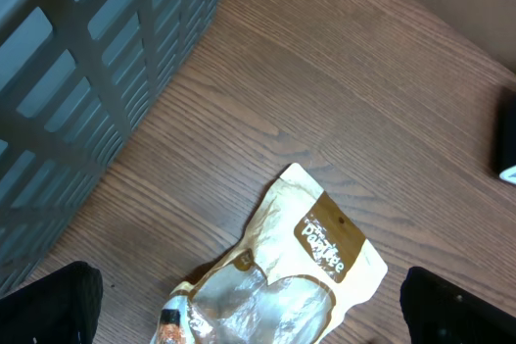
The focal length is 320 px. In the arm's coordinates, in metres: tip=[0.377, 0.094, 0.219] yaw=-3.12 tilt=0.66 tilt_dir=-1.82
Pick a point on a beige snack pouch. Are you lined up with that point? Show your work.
Beige snack pouch: pixel (303, 269)
Where the gripper would land if lowered vertically: (201, 241)
Error right in the picture ≈ 0.092 m
Error up in the picture ≈ -0.024 m
Picture right, in the arm's axes = (cos(yaw), sin(yaw)) = (cos(-3.12), sin(-3.12)) = (-1.000, -0.022)
Picture up, in the arm's axes = (-sin(yaw), cos(yaw)) = (0.022, -1.000)
Move = error right × picture right + error up × picture up = 0.092 × (-1.000, -0.022) + (-0.024) × (0.022, -1.000) = (-0.093, 0.022) m
New position = tip + move = (0.377, 0.094) + (-0.093, 0.022) = (0.284, 0.116) m
Length of the move = √((-0.093)² + 0.022²) = 0.096 m
Lined up (within 0.02 m)? 0.096 ≥ 0.02, so no
